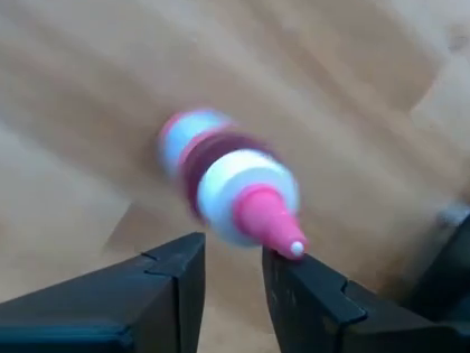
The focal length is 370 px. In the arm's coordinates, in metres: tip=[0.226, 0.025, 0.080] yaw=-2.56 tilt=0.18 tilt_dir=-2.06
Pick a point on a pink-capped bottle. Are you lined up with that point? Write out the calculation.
Pink-capped bottle: pixel (225, 186)
Spot straight below the gripper: (239, 247)
Gap right in the picture ≈ -0.005 m
Gap up in the picture ≈ 0.019 m
Picture right, in the arm's axes = (cos(yaw), sin(yaw)) = (cos(-2.56), sin(-2.56)) = (-0.836, -0.549)
Picture up, in the arm's axes = (-sin(yaw), cos(yaw)) = (0.549, -0.836)
Move = gap right · picture right + gap up · picture up = -0.005 · (-0.836, -0.549) + 0.019 · (0.549, -0.836) = (0.015, -0.013) m
Target = tip + move = (0.226, 0.025) + (0.015, -0.013) = (0.241, 0.012) m
Length of the move = √(0.015² + (-0.013)²) = 0.01985 m
Lined up (within 0.02 m)? 0.01985 < 0.02, so yes
